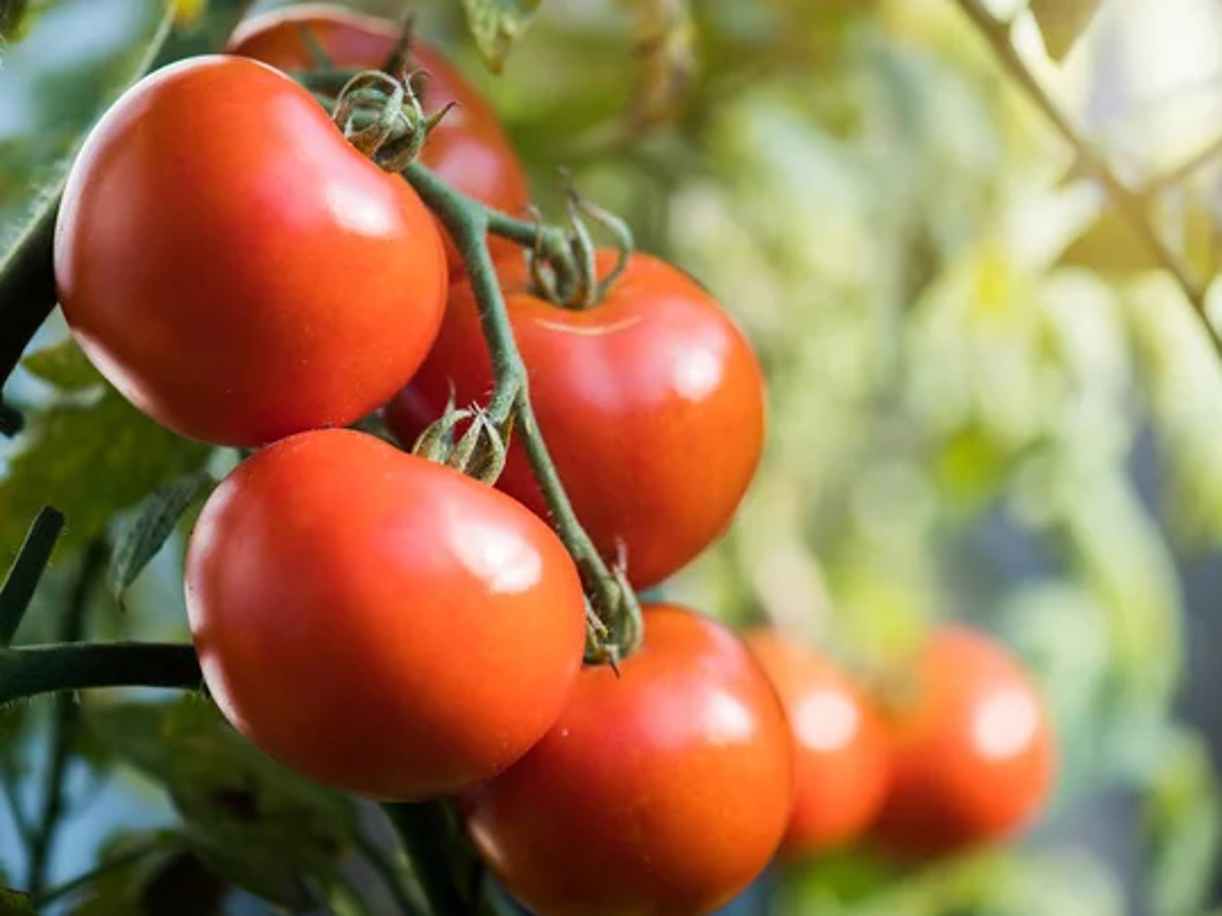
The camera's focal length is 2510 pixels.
(1) Along whichever side is longest, how long is the tomato stem attachment at 518,400?
Solution: It measures roughly 98 millimeters.
(2) open gripper how much for the ripe tomato at 382,617?
Solution: I'd estimate 69 millimeters.
(3) Calculate the distance from the tomato stem attachment at 518,400 to the ripe tomato at 382,617.
Solution: Around 52 millimeters, point to point.
(4) So how far away from us is the ripe tomato at 382,617 in this picture?
Solution: The camera is 421 millimeters from the ripe tomato at 382,617.
